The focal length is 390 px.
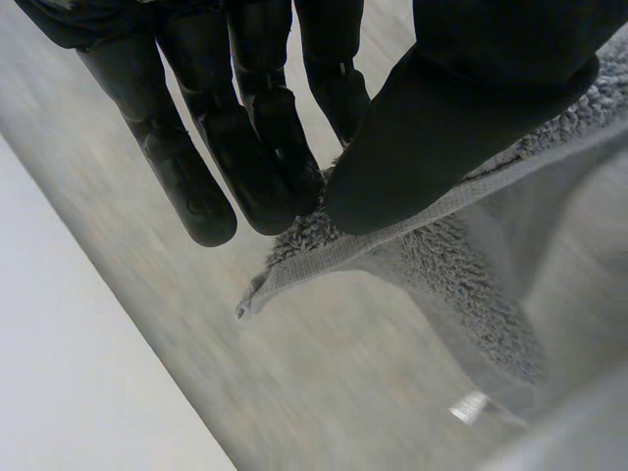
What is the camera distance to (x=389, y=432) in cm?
54.1

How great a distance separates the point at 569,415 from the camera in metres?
0.500

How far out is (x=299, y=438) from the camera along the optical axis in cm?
55.6

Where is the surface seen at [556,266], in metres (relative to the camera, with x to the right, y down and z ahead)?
(0.334, 0.038, 0.528)

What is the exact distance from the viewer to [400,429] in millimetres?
539

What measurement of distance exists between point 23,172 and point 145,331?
32.7 centimetres

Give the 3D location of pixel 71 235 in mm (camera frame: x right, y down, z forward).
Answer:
(-387, -4, 608)

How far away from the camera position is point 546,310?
0.526 meters

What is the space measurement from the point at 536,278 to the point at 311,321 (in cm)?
32.1

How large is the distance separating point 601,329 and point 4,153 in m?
0.930

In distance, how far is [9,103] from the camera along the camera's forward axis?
636 mm

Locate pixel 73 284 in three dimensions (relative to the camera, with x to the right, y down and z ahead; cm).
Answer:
(-36.4, 6.8, 57.6)

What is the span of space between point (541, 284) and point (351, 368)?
0.949ft

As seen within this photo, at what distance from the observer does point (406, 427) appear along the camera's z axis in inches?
21.20

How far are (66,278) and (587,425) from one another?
2.409ft

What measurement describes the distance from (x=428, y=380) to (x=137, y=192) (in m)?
0.520

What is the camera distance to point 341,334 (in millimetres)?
558

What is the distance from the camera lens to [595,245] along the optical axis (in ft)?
1.719
